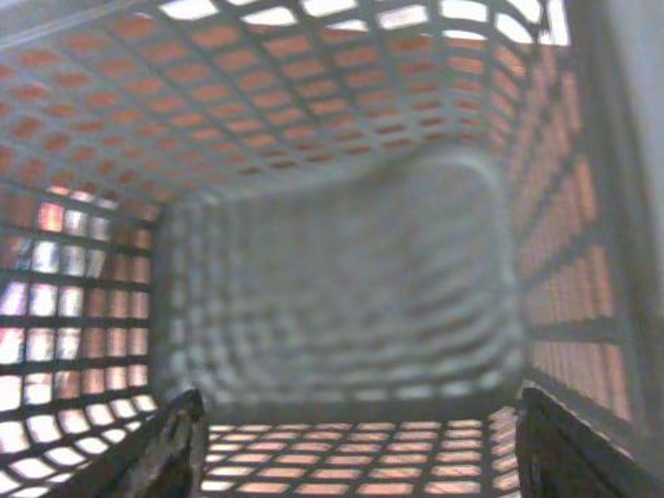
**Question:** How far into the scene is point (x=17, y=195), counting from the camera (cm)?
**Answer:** about 36.5 cm

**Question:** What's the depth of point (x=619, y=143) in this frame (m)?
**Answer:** about 0.128 m

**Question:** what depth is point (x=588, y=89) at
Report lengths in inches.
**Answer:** about 5.8 in

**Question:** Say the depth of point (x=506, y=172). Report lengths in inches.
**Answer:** about 13.9 in

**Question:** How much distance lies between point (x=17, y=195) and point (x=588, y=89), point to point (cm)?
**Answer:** about 39.7 cm

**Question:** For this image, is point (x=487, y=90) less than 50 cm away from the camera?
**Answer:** yes

